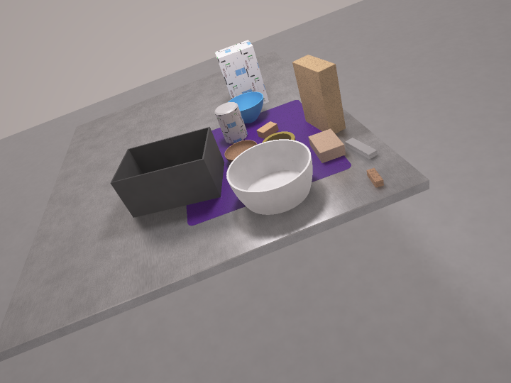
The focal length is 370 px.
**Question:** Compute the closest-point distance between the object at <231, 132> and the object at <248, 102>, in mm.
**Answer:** About 11 mm

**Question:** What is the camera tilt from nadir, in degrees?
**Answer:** About 54 degrees

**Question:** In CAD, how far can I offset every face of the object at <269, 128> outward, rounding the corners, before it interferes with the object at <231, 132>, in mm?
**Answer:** About 39 mm

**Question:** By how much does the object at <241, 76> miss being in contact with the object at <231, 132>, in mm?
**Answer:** About 141 mm

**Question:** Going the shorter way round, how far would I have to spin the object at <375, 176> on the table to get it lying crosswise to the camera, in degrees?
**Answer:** About 82 degrees

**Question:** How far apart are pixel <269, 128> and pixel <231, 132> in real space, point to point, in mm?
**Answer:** About 115 mm

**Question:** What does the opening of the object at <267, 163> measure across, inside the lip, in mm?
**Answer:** About 194 mm

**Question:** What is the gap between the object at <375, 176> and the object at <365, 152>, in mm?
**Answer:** About 57 mm

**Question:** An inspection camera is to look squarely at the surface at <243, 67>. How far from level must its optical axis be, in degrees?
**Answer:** About 0 degrees

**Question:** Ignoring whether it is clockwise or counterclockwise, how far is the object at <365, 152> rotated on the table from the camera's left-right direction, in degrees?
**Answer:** About 63 degrees

